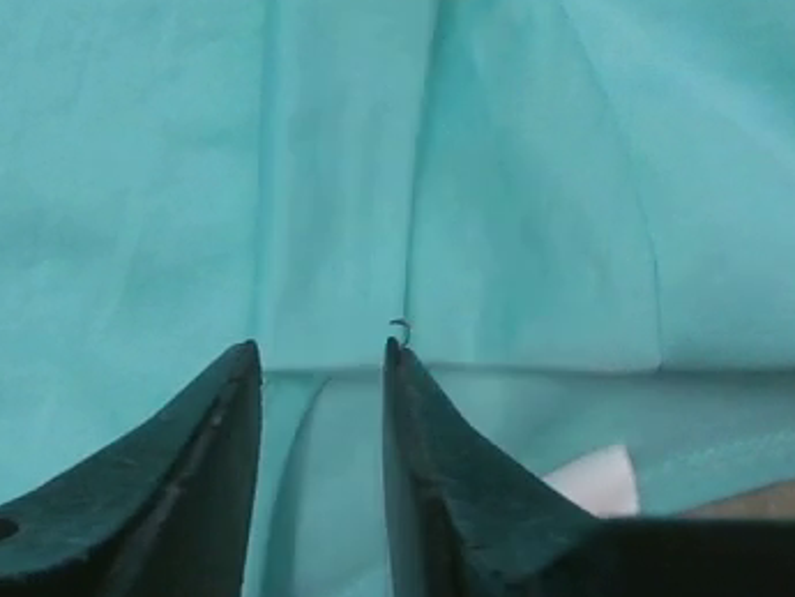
**Which side would I find the cloth seen at x=58, y=51 on relative to my fingers, left or right? Tell me briefly.**
Left, as far as I can tell.

**How deep is the cloth seen at x=58, y=51 relative to the fingertips, in the gripper's pointing direction? Use cm. Answer in a sentence.**
The cloth seen at x=58, y=51 is 9.6 centimetres ahead.

